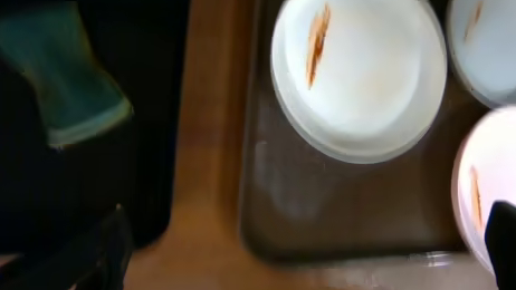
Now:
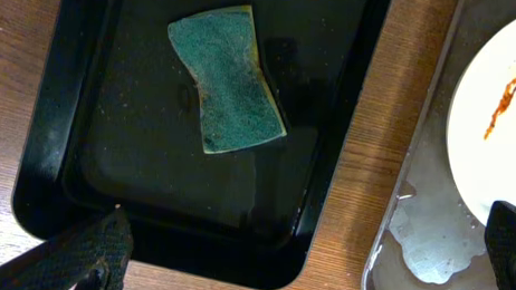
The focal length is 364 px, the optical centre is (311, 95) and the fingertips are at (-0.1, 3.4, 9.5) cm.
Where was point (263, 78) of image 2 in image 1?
[100, 67]
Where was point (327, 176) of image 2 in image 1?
[172, 137]
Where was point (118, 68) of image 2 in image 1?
out of view
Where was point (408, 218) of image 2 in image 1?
[266, 165]
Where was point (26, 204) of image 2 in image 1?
out of view
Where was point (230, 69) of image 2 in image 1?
[61, 61]
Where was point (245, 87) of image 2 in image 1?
[80, 74]
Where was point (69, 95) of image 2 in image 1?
out of view
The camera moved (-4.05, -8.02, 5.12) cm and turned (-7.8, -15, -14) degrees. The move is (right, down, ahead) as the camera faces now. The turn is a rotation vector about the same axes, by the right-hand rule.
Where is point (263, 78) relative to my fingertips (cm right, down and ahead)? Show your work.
Same point in image 1: (100, 67)
Lens distortion: small
Without the rotation = (100, 67) rotated by (7.8, 15, 14) degrees = (226, -14)
Shift in y = -14 - 78 = -92 px
Pixels from centre = -14 - 95 = -109 px
Depth = (focal length × move down - pixels from centre × move ahead) / shift = (364 × (-8.02) - (-109) × 5.12) / (-92) = (-2919.28 - (-558.08)) / (-92) = -2361.2 / (-92) = 25.7 cm
Right of the camera = (x - centre x) × depth / focal length = (263 - 311) × 25.7 / 364 = -3.4 cm
Down from the camera = (y - centre y) × depth / focal length = (78 - 95) × 25.7 / 364 = -1.2 cm
Offset = (right, down, depth) - fingertips = (-3.4, -1.2, 25.7) - (-0.1, 3.4, 9.5) = (-3.3, -4.6, 16.2) cm
Between the fingers? no
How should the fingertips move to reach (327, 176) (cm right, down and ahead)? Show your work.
Same point in image 1: (172, 137)
Lens distortion: small
Without the rotation = (172, 137) rotated by (7.8, 15, 14) degrees = (273, 65)
Shift in y = 65 - 176 = -111 px
Pixels from centre = 65 - 95 = -30 px
Depth = (focal length × move down - pixels from centre × move ahead) / shift = (364 × (-8.02) - (-30) × 5.12) / (-111) = (-2919.28 - (-153.6)) / (-111) = -2765.68 / (-111) = 24.9 cm
Right of the camera = (x - centre x) × depth / focal length = (327 - 311) × 24.9 / 364 = 1.1 cm
Down from the camera = (y - centre y) × depth / focal length = (176 - 95) × 24.9 / 364 = 5.5 cm
Offset = (right, down, depth) - fingertips = (1.1, 5.5, 24.9) - (-0.1, 3.4, 9.5) = (1.2, 2.1, 15.4) cm
Between the fingers? no
